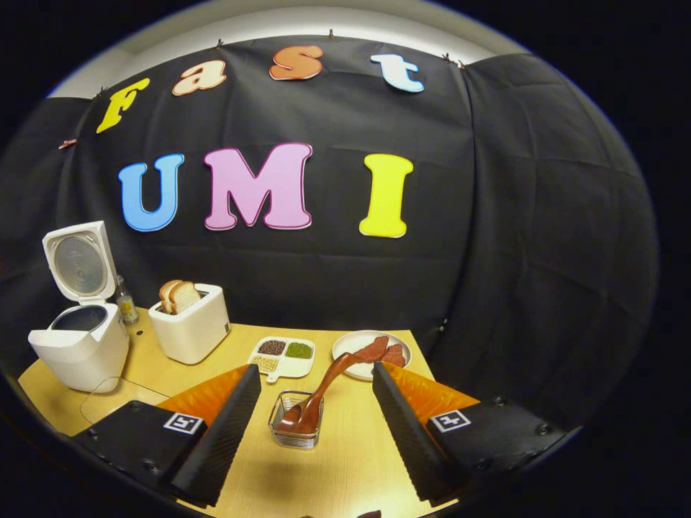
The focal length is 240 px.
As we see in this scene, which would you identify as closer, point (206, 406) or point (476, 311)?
point (206, 406)

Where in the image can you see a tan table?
(351, 460)

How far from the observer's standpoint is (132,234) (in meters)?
0.59

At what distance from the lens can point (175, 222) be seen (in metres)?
0.62

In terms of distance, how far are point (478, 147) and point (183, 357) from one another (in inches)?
46.46

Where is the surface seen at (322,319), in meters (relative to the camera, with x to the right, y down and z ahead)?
(-0.075, 0.240, 0.773)

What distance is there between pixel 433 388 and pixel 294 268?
0.65m

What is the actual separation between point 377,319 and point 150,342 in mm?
771

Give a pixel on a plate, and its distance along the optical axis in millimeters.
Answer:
[358, 345], 563 millimeters

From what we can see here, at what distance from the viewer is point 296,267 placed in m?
0.71

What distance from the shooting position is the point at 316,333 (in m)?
0.63

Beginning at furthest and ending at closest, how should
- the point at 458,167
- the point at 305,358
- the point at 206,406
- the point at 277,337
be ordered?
the point at 458,167 > the point at 277,337 > the point at 305,358 > the point at 206,406

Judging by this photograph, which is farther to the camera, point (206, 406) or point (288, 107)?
point (288, 107)

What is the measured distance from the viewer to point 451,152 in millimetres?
672

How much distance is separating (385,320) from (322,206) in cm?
50.2

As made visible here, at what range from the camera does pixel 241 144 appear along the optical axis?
585 mm

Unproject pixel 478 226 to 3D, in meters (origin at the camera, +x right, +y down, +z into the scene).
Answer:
(0.478, -0.130, 0.717)

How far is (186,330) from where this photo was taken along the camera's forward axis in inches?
15.52

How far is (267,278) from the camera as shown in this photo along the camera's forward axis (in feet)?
2.34

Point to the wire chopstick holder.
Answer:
(297, 440)
